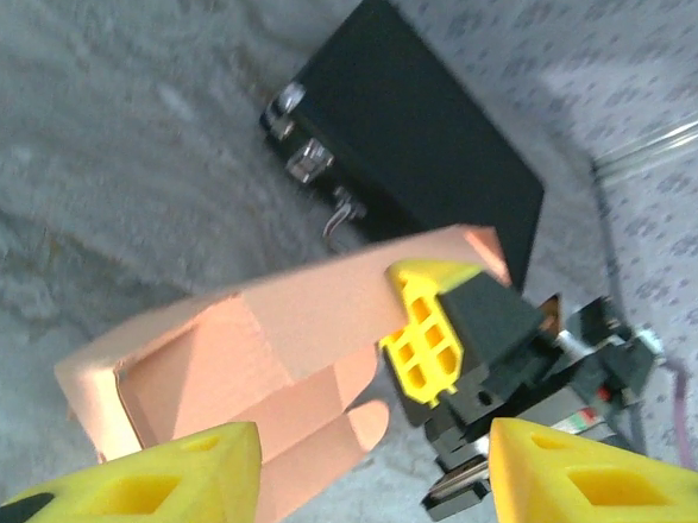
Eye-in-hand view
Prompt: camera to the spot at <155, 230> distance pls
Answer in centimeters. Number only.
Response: 33.0

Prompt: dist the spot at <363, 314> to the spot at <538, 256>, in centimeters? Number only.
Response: 50.0

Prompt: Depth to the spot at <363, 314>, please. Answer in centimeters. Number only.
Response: 18.8

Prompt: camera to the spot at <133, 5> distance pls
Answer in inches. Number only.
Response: 14.6

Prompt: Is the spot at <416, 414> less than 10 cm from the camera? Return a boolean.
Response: false

